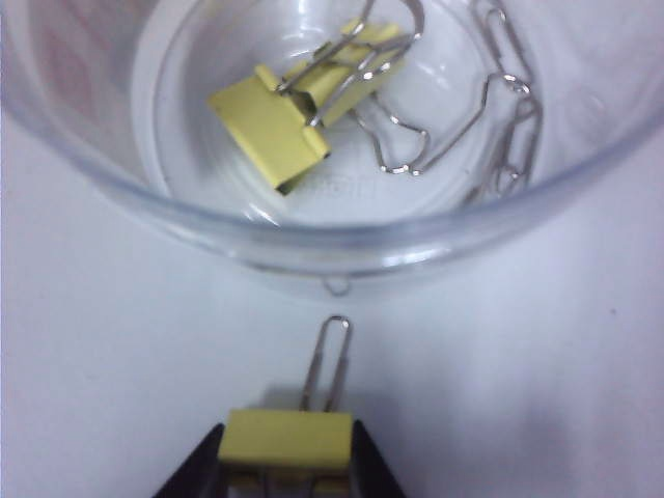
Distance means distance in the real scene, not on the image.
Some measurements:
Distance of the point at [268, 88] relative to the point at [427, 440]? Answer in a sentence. The point at [427, 440] and the point at [268, 88] sit about 8.6 centimeters from each other.
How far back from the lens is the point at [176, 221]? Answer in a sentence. From where the picture was taken, the point at [176, 221] is about 11.4 centimeters away.
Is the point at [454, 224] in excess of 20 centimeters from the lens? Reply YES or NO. NO.
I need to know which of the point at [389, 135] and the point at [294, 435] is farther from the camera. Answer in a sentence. As for the point at [389, 135] and the point at [294, 435], the farther away is the point at [389, 135].
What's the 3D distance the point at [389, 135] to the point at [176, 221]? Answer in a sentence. The estimated distance from the point at [176, 221] to the point at [389, 135] is 5.5 centimeters.
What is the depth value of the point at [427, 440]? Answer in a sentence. Measured from the camera, the point at [427, 440] is 10.5 centimeters away.
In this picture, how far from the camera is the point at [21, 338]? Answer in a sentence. From the viewpoint of this photo, the point at [21, 338] is 11.1 centimeters away.
